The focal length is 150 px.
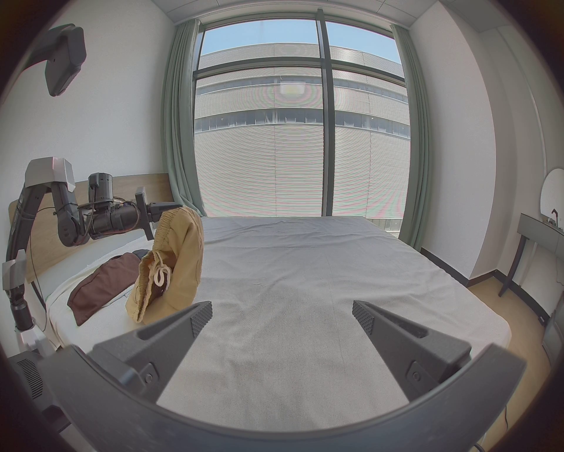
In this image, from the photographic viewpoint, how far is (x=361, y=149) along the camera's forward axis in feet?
4.224

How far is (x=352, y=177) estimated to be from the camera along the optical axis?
137.1 centimetres

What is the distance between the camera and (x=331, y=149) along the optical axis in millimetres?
1289

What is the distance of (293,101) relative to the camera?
1.250 metres

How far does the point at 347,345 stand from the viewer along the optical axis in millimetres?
284

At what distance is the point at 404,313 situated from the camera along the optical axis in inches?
13.27

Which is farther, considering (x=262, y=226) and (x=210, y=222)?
(x=210, y=222)

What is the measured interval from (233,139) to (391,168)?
1.627 metres

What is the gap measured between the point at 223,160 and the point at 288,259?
1226 millimetres

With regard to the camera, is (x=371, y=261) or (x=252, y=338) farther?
(x=371, y=261)

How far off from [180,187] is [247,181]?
0.676 meters

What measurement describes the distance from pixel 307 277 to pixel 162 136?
185.4 centimetres

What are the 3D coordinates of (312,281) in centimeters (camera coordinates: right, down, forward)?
(11.3, 20.0, 53.6)

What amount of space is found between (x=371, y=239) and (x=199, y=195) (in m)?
1.548

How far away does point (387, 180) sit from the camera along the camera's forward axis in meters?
1.352

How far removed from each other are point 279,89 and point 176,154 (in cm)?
120.8

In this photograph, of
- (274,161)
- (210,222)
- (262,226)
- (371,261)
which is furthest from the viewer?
(274,161)

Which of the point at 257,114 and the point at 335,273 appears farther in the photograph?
the point at 257,114

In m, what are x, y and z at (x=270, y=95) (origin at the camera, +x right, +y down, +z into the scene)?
(-0.111, -1.297, 1.227)

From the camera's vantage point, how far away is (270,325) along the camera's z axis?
362 mm

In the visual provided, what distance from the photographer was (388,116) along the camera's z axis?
1161 millimetres

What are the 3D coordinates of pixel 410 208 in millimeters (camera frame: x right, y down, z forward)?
(1351, -189, 1298)

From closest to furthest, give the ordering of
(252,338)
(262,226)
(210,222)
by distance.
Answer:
(252,338) < (262,226) < (210,222)
